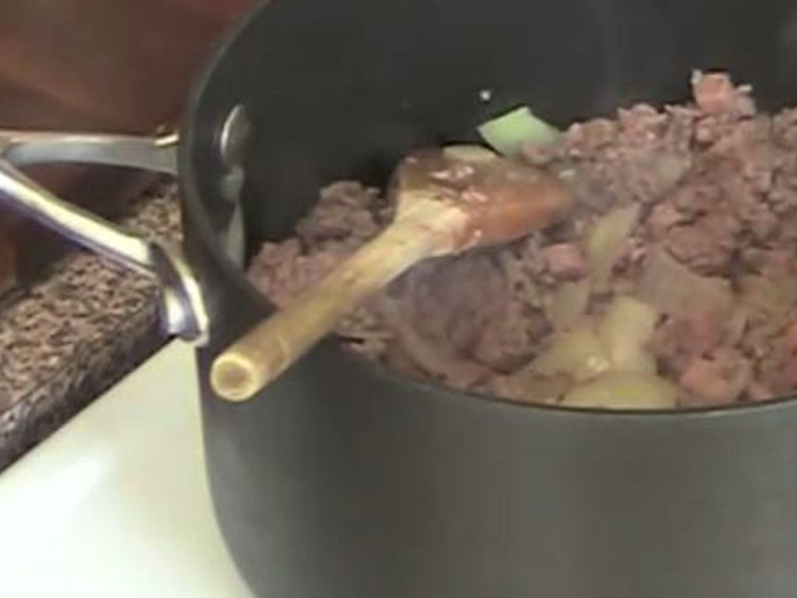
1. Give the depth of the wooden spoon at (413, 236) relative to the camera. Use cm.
111.8 cm
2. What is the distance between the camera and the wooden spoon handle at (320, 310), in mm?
1021 mm
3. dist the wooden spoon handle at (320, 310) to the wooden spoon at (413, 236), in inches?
4.0 in
